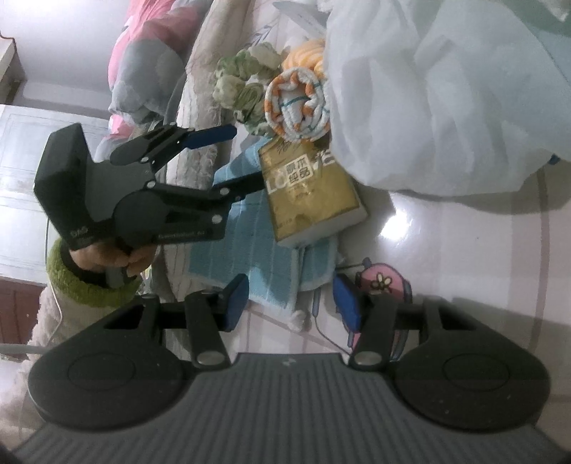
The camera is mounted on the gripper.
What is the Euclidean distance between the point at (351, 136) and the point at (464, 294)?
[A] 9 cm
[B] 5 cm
[A]
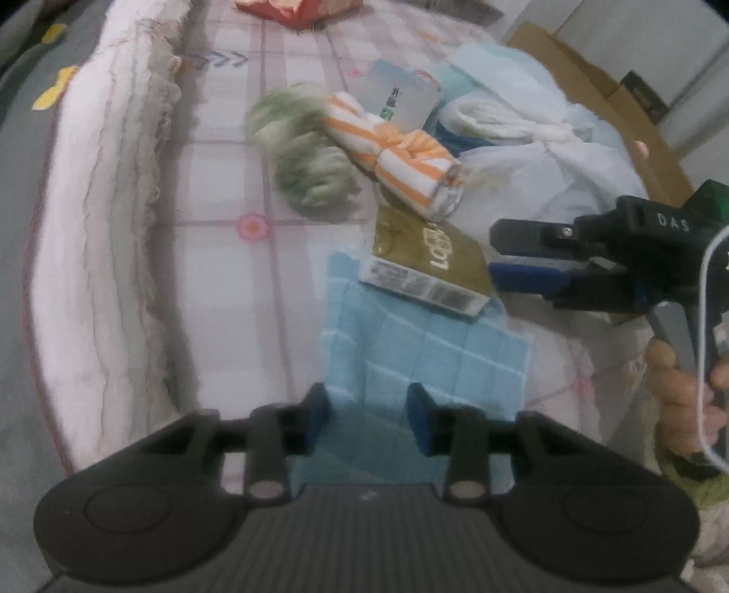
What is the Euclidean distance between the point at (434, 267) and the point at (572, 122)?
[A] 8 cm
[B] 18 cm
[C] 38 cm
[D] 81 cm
[B]
